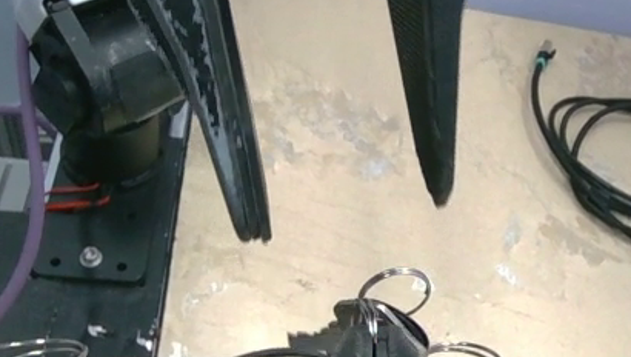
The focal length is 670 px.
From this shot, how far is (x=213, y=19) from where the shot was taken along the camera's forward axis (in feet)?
0.43

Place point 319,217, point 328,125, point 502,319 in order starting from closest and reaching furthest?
point 502,319 < point 319,217 < point 328,125

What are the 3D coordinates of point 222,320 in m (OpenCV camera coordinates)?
(-0.060, 0.094, 0.446)

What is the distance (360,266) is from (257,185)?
0.35m

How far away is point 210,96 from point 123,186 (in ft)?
1.19

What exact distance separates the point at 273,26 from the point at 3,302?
1.182 feet

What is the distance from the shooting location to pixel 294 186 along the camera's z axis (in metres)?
0.52

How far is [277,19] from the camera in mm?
638

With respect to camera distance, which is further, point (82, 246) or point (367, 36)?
point (367, 36)

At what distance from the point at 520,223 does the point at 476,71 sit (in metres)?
0.18

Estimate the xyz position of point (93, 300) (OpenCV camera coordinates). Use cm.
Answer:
(-13.9, 7.7, 43.5)

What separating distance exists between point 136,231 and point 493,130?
1.053 feet

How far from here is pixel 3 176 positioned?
1.564ft

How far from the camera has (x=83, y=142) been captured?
17.50 inches

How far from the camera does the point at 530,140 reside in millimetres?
598

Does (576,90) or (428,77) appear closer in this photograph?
(428,77)

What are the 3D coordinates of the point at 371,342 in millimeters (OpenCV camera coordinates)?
(11, 31, 124)

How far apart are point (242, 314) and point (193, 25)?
1.120ft

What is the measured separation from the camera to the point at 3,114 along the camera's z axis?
50.9 centimetres

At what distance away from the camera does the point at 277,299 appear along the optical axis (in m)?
0.46

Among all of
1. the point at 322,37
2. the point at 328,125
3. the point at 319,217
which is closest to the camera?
the point at 319,217

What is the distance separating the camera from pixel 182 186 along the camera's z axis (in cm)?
50.5

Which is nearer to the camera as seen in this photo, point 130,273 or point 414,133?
point 414,133
